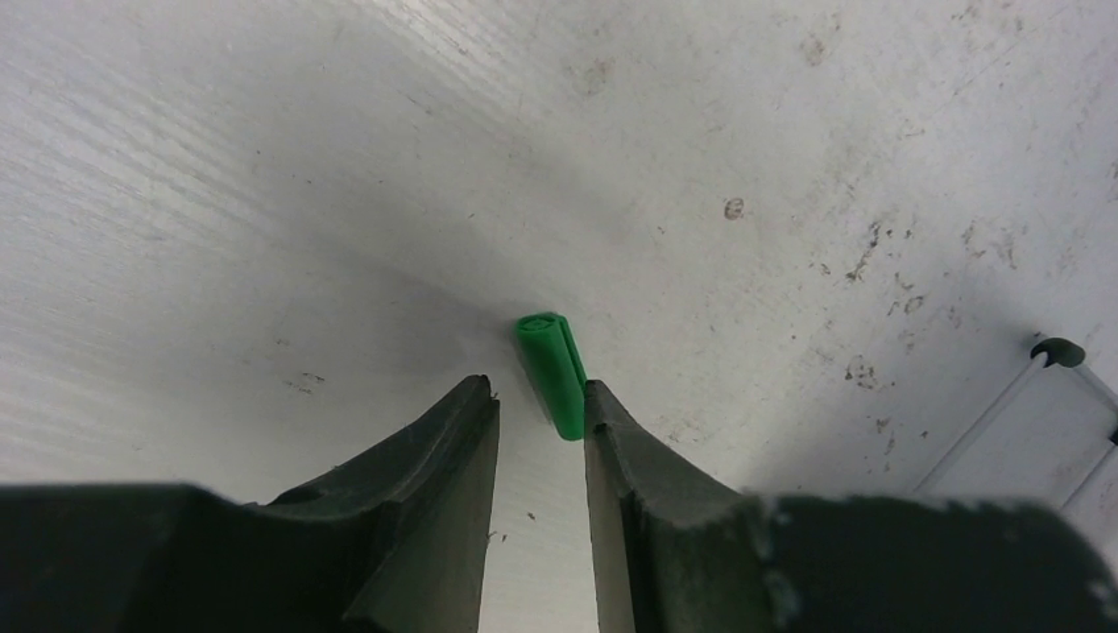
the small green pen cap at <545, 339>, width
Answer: 1.4 centimetres
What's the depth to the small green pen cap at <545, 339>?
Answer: 15.1 centimetres
